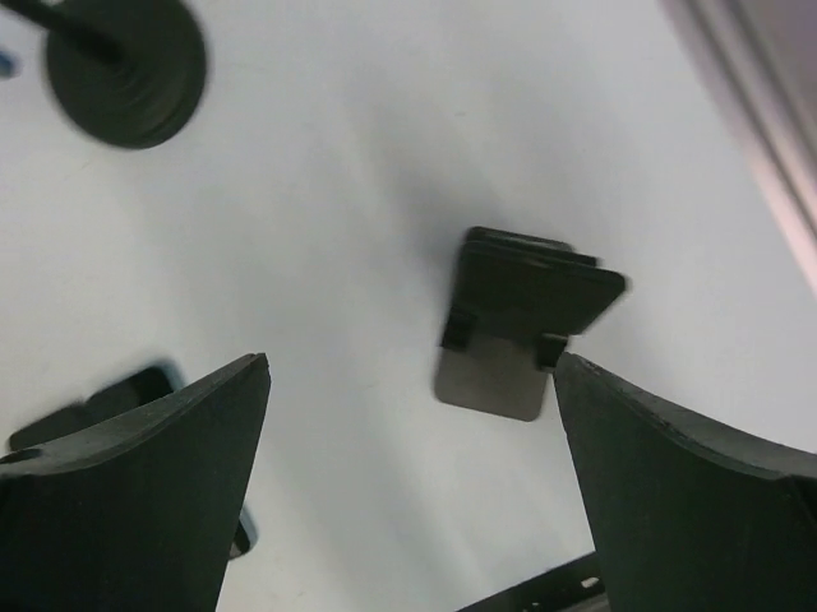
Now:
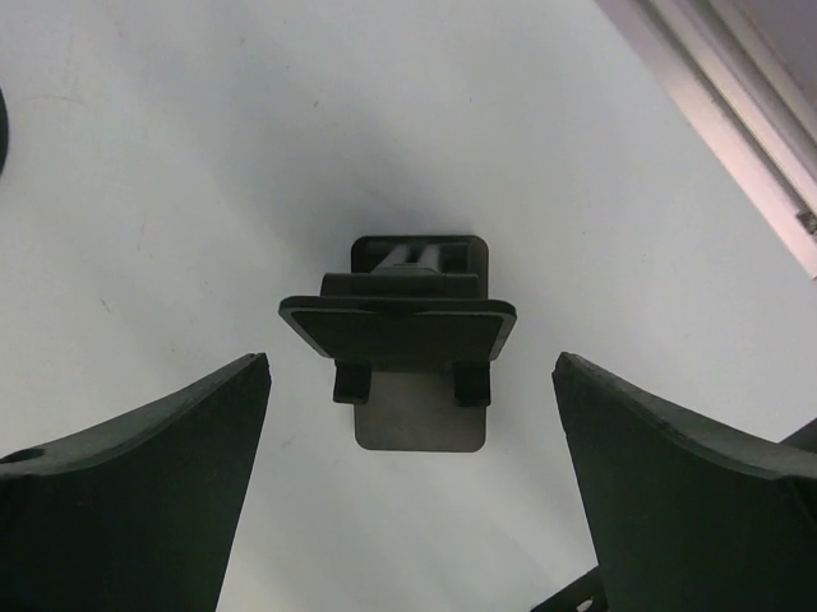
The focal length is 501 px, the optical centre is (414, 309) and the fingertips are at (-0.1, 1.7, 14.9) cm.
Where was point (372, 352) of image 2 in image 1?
[487, 307]
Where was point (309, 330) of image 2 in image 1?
[464, 274]
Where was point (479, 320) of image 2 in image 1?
[598, 283]
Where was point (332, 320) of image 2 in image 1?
[489, 267]
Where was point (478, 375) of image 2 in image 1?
[557, 347]
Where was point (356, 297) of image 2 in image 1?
[520, 251]
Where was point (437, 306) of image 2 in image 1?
[576, 268]
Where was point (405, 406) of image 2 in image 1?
[479, 369]
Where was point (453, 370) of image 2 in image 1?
[537, 340]
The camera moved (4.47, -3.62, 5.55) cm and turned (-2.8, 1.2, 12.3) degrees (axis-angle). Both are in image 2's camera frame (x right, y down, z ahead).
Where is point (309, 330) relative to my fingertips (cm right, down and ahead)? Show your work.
Same point in image 1: (464, 274)
Lens distortion: small
Without the rotation = (464, 274) rotated by (2.8, -1.2, -12.3) degrees = (442, 241)
Parallax in x = 442 - 309 = 133 px
Pixels from centre = 442 - 414 = 28 px
Depth = (focal length * move right - pixels from centre * move ahead) / parallax = (501 * 4.47 - 28 * 5.55) / 133 = (2239.47 - 155.4) / 133 = 2084.07 / 133 = 15.7 cm
Right of the camera = (x - centre x) * depth / focal length = (309 - 414) * 15.7 / 501 = -3.3 cm
Down from the camera = (y - centre y) * depth / focal length = (330 - 309) * 15.7 / 501 = 0.7 cm
From the fingertips = (right, down, depth) - fingertips = (-3.3, 0.7, 15.7) - (-0.1, 1.7, 14.9) = (-3.2, -1.0, 0.8) cm
Would closing now pinch that exact spot? maybe
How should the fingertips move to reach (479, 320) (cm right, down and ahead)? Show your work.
Same point in image 1: (598, 283)
Lens distortion: small
Without the rotation = (598, 283) rotated by (2.8, -1.2, -12.3) degrees = (575, 221)
Parallax in y = 221 - 320 = -99 px
Pixels from centre = 221 - 309 = -88 px
Depth = (focal length * move down - pixels from centre * move ahead) / parallax = (501 * (-3.62) - (-88) * 5.55) / (-99) = (-1813.62 - (-488.4)) / (-99) = -1325.22 / (-99) = 13.4 cm
Right of the camera = (x - centre x) * depth / focal length = (479 - 414) * 13.4 / 501 = 1.7 cm
Down from the camera = (y - centre y) * depth / focal length = (320 - 309) * 13.4 / 501 = 0.3 cm
From the fingertips = (right, down, depth) - fingertips = (1.7, 0.3, 13.4) - (-0.1, 1.7, 14.9) = (1.8, -1.4, -1.5) cm
Would closing now pinch that exact spot? no
